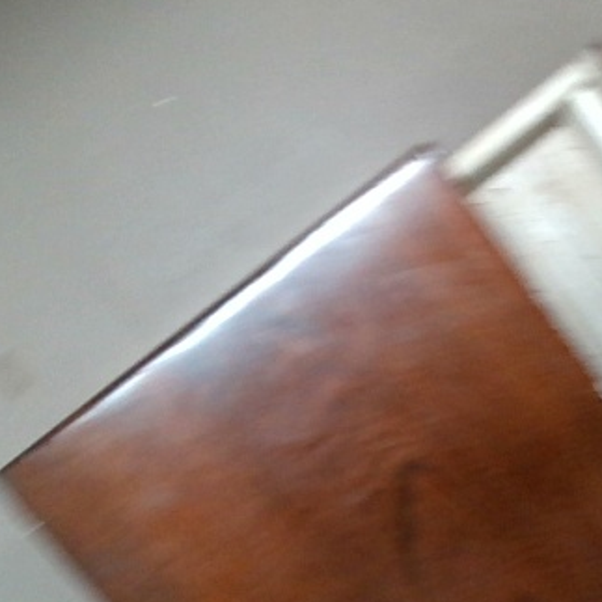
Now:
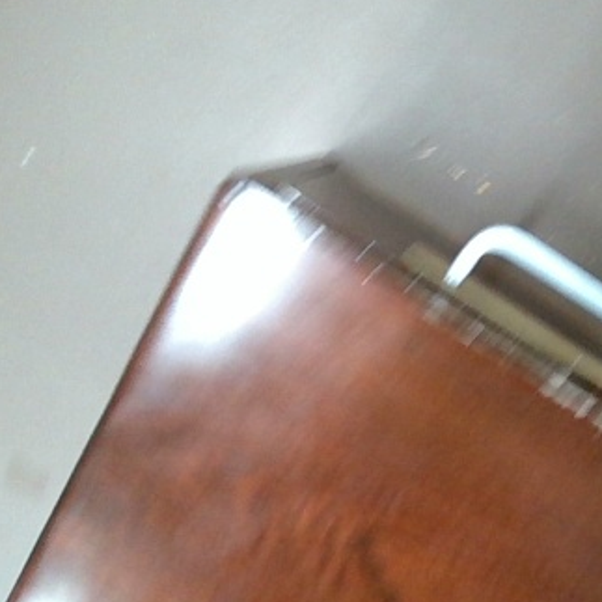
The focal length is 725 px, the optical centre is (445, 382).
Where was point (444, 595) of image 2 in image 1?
[456, 540]
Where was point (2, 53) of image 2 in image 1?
[184, 13]
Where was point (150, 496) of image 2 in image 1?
[246, 367]
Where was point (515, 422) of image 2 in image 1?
[568, 405]
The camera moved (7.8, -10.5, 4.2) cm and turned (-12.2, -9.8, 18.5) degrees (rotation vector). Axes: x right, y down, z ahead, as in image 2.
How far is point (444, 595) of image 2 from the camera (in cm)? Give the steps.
In image 1: (456, 540)
Lens distortion: small
With the camera's turn undone = (456, 540) rotated by (12.2, 9.8, -18.5) degrees = (604, 356)
Shift in y = 356 − 595 = -239 px
Pixels from centre = 356 − 382 = -26 px
Depth = (focal length × move down − pixels from centre × move ahead) / shift = (725 × (-10.5) − (-26) × 4.2) / (-239) = (-7612.5 − (-109.2)) / (-239) = -7503.3 / (-239) = 31.4 cm
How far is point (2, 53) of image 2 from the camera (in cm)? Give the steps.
In image 1: (184, 13)
Lens distortion: small
With the camera's turn undone = (184, 13) rotated by (12.2, 9.8, -18.5) degrees = (159, -78)
Shift in x = 159 − 2 = 157 px
Pixels from centre = 159 − 445 = -286 px
Depth = (focal length × move right − pixels from centre × move ahead) / shift = (725 × 7.8 − (-286) × 4.2) / 157 = (5655 − (-1201.2)) / 157 = 6856.2 / 157 = 43.7 cm
